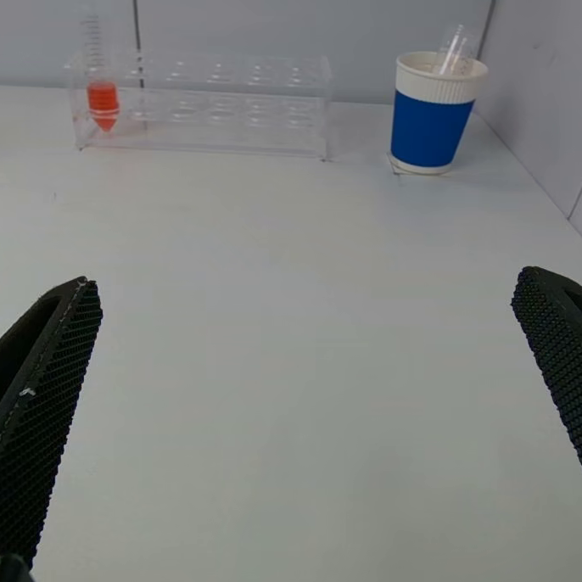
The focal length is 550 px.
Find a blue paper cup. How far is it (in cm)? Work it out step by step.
Pixel: (435, 98)
Edge pixels: (434, 173), (441, 75)
Span in the image = sqrt((441 - 434)^2 + (173 - 75)^2) = 98 px
True span: about 8.7 cm
Depth = focal length * true span / span in the image = 550 * 8.7 / 98 = 48.8 cm
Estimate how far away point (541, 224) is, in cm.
44.7
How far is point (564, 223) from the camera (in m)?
0.449
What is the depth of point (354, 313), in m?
0.344
